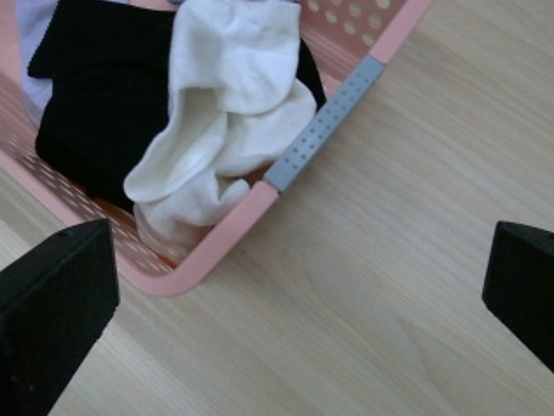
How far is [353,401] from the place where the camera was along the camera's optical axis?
8.34 inches

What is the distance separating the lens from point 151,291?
14.5cm

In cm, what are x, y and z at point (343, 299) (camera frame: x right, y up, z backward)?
(3.9, -5.5, -22.6)

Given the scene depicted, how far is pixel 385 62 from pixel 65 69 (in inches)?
7.83

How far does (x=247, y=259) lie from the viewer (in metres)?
0.232

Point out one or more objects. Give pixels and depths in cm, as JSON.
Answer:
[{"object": "black cloth", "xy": [98, 95], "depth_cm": 22.7}, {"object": "white socks", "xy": [229, 110], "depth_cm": 22.5}]

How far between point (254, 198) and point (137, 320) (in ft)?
0.394

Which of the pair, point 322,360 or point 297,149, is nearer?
point 297,149

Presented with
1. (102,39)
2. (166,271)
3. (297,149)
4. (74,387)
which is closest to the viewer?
(297,149)

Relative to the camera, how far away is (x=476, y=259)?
0.234 metres

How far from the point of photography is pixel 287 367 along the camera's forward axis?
216 mm

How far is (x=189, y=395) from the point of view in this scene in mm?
211

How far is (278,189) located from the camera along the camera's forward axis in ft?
0.520

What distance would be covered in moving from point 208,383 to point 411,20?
218mm

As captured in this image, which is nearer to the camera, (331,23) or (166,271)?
(166,271)

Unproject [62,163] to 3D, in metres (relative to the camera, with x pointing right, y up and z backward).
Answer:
(-0.127, 0.026, -0.219)

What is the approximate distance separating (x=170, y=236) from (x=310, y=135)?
88 millimetres

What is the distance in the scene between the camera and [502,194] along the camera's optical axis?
24.6cm
